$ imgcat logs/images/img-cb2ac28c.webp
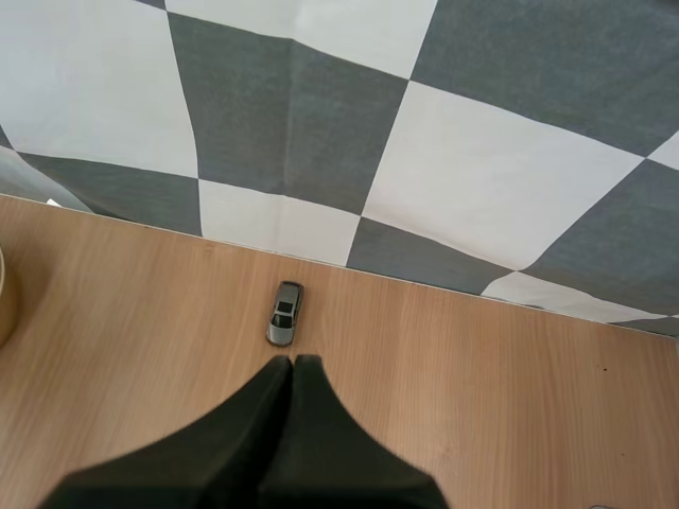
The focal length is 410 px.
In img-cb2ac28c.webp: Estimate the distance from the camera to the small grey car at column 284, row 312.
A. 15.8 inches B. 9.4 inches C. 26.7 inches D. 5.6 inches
A
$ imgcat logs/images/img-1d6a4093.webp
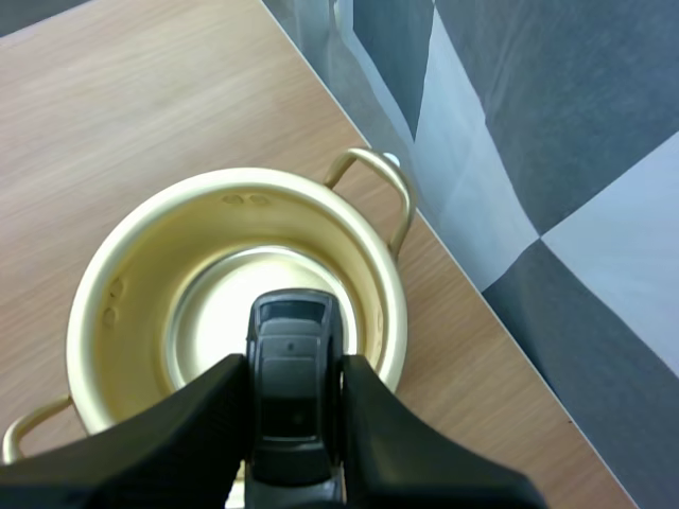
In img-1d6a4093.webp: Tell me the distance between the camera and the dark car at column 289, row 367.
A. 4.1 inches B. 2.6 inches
A
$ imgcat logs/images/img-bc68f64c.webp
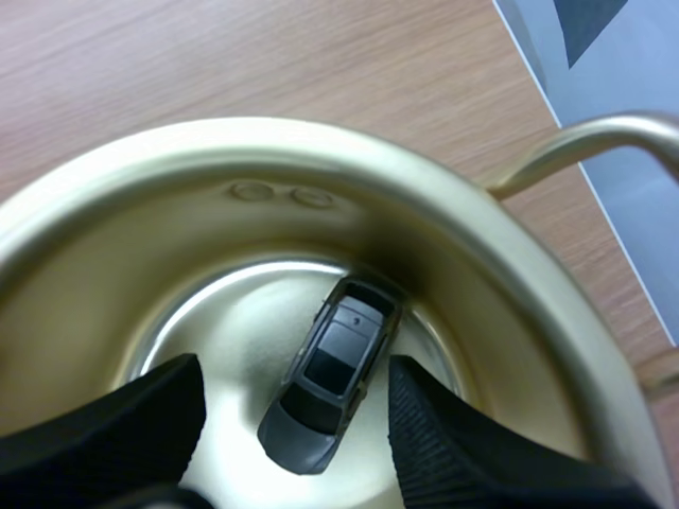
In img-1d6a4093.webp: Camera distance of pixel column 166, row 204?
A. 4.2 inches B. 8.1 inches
B
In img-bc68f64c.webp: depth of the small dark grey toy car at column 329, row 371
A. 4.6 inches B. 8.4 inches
A
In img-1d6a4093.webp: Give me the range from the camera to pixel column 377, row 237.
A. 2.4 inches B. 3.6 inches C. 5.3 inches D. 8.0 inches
D
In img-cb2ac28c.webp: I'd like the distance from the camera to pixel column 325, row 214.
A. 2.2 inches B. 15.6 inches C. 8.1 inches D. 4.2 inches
B
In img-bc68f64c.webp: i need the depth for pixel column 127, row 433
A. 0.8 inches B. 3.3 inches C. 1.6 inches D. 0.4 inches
B
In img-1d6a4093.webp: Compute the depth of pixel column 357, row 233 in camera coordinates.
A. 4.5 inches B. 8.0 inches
B
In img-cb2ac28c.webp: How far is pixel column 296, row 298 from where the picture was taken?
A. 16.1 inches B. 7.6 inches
A
